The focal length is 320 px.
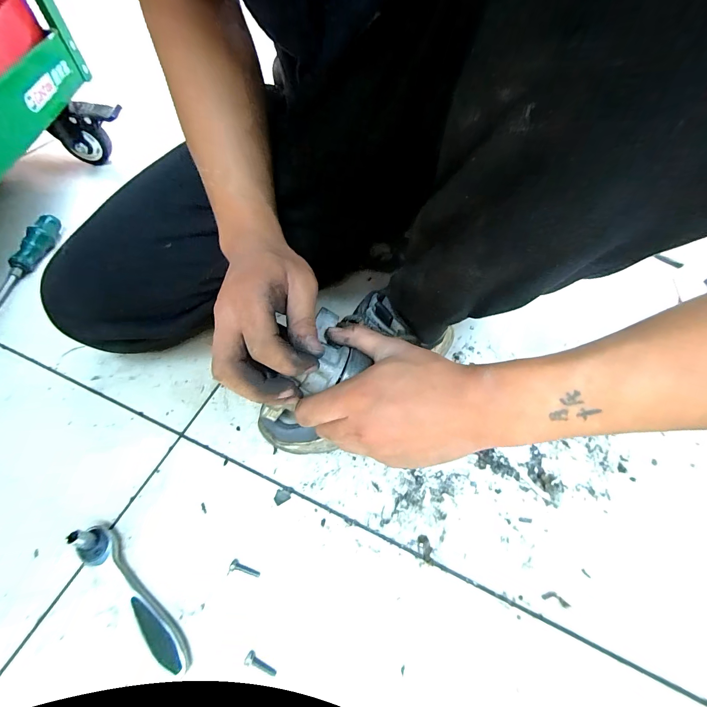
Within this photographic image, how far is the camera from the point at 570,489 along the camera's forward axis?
355mm

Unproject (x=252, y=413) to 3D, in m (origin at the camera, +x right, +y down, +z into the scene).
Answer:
(-0.119, 0.071, 0.379)

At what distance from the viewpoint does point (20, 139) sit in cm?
44.7

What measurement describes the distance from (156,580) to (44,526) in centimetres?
12.4

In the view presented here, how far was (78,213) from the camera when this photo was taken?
0.58 m

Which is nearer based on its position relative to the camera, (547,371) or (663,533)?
(547,371)

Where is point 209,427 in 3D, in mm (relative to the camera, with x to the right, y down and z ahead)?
(-165, 84, 368)

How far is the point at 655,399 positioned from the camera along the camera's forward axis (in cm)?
15.7

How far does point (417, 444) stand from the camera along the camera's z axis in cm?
19.9

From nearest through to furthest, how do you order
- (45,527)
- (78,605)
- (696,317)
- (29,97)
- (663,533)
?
(696,317), (78,605), (45,527), (663,533), (29,97)

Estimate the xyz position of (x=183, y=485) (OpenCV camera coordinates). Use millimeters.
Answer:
(-176, 136, 333)

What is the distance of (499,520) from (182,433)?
1.164 feet

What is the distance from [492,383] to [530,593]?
25.1 centimetres

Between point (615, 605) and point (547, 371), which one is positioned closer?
point (547, 371)

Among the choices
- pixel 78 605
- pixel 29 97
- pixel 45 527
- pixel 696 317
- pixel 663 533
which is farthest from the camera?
pixel 29 97

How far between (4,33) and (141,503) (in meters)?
0.65

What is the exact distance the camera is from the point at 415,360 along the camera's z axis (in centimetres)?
21.3

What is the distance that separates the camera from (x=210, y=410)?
37.8 cm

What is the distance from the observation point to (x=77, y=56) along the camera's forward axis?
1.730ft

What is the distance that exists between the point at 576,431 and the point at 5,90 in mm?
752

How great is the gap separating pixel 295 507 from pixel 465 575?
17.7cm

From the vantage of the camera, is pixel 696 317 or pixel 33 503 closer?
pixel 696 317

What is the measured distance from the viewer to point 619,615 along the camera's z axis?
0.29 meters
